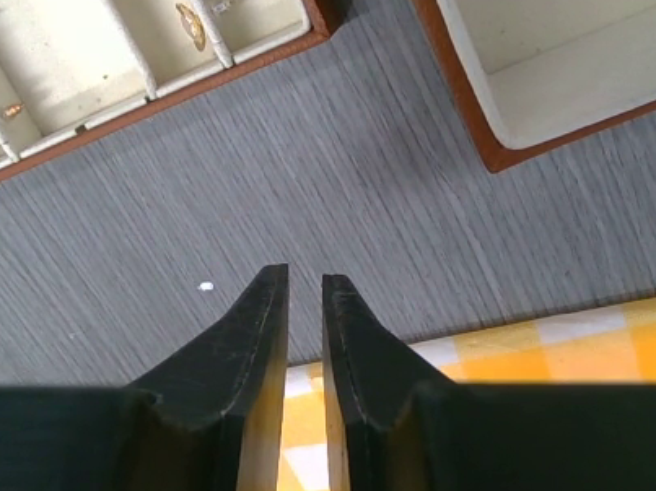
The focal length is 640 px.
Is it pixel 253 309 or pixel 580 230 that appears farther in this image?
pixel 580 230

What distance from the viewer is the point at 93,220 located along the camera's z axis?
0.721 ft

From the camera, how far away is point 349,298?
12.2cm

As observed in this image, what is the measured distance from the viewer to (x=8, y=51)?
0.625 ft

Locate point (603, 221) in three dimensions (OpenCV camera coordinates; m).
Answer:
(0.082, -0.007, 0.190)

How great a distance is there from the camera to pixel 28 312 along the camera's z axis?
24.5 centimetres

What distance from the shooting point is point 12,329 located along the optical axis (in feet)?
0.821

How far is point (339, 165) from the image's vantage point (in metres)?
0.196

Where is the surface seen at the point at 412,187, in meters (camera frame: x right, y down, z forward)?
(0.026, -0.018, 0.195)

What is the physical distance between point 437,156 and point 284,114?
0.048 metres

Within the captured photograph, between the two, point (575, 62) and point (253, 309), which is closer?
point (253, 309)

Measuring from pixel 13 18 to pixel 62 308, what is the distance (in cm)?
10.8

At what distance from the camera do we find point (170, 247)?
0.220 metres

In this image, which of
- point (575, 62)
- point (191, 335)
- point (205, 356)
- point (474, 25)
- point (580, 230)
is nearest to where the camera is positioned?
point (205, 356)

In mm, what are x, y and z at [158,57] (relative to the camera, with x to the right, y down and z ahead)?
(-49, -54, 180)

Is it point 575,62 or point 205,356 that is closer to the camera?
point 205,356

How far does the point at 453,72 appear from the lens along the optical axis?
0.119 m

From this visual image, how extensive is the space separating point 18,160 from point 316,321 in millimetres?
109

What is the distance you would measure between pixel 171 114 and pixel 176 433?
167 millimetres

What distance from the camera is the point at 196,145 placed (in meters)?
0.200

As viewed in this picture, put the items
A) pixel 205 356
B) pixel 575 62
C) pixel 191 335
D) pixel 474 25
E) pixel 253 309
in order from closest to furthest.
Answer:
pixel 205 356
pixel 253 309
pixel 575 62
pixel 474 25
pixel 191 335

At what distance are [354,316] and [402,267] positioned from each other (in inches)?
3.89

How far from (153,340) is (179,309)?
19mm
